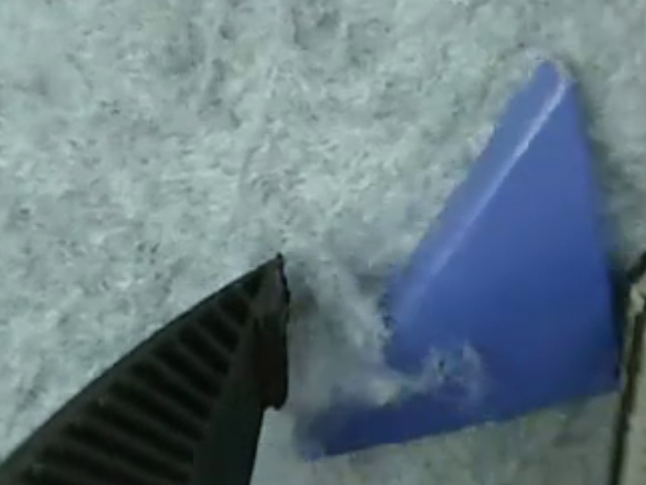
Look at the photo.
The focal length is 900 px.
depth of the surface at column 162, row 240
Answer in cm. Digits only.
12.4
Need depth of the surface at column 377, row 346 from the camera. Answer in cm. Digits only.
13.0
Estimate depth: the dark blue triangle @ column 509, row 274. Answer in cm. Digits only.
12.0
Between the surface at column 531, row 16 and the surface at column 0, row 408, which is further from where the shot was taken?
surface at column 0, row 408
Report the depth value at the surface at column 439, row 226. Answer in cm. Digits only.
12.0
